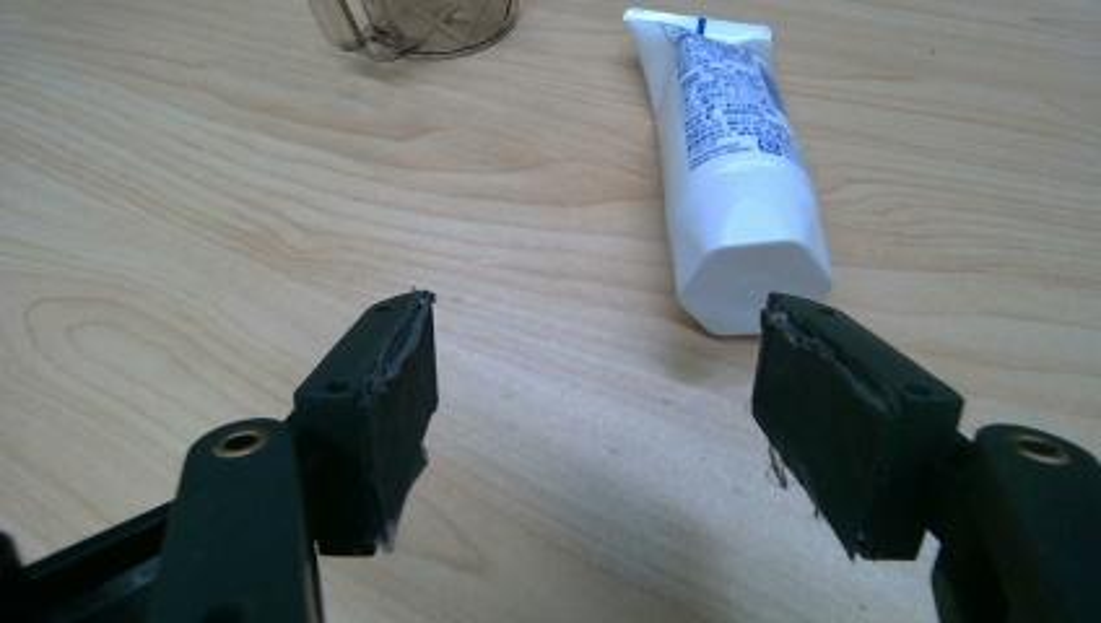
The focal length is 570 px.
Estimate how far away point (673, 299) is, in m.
0.17
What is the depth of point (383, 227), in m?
0.19
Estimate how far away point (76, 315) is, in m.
0.18
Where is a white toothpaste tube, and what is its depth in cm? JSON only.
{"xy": [733, 167], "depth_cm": 14.1}
